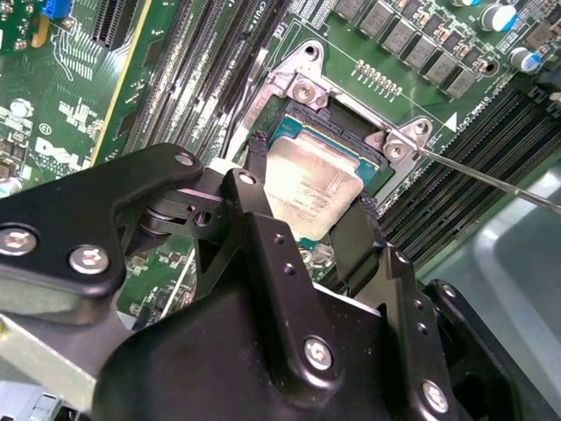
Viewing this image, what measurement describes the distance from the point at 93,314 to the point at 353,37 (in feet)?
0.400

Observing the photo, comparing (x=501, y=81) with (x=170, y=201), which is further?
(x=501, y=81)

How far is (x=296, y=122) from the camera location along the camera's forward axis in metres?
0.135

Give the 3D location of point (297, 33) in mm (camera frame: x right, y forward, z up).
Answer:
(7, 128, 65)

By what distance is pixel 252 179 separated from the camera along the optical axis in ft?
0.368

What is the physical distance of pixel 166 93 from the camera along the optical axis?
0.139 meters

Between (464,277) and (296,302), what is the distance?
137 mm

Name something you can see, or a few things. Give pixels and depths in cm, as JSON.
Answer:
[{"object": "thin slanting lever", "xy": [491, 181], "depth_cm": 11.0}]

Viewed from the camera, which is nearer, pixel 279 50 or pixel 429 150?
pixel 279 50

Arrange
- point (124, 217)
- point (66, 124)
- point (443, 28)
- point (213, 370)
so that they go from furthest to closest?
point (66, 124)
point (443, 28)
point (124, 217)
point (213, 370)

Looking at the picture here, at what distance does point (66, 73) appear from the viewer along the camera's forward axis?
139mm

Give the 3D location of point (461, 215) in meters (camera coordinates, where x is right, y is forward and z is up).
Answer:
(0.089, 0.168, -0.003)

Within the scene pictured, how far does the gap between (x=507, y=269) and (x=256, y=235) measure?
0.133 metres

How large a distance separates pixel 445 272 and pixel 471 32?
4.53 inches

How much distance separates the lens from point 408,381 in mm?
67

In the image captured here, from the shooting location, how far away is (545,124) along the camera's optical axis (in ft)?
0.462

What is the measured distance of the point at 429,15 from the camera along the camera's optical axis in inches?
4.80

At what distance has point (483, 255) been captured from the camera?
0.169 meters
